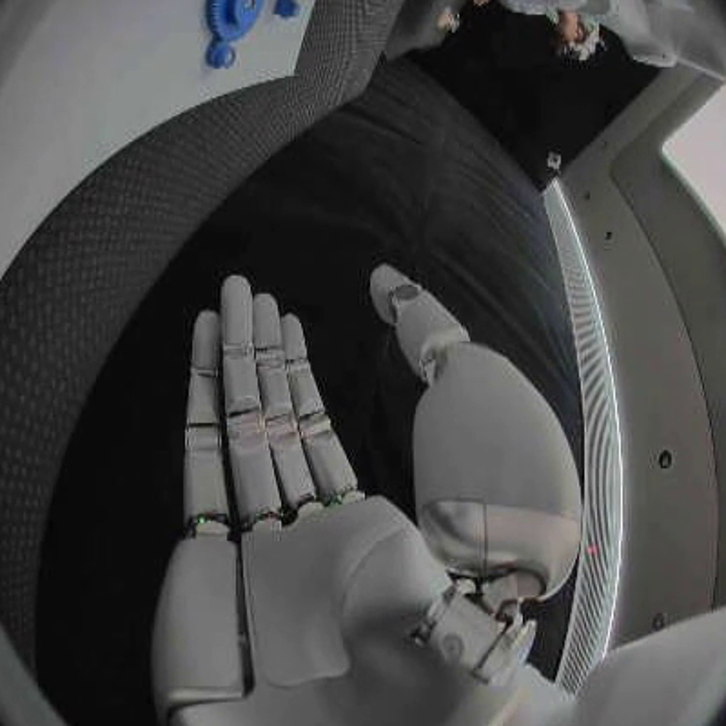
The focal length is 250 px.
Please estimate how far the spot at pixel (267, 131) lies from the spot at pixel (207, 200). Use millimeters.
around 126 millimeters
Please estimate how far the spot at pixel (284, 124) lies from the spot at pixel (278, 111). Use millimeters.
around 37 millimeters
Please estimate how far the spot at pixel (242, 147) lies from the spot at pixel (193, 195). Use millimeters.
around 88 millimeters
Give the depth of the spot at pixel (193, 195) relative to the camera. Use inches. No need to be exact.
around 8 inches
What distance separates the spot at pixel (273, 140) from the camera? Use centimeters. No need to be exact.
around 30 centimeters
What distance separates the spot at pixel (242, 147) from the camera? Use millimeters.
around 246 millimeters
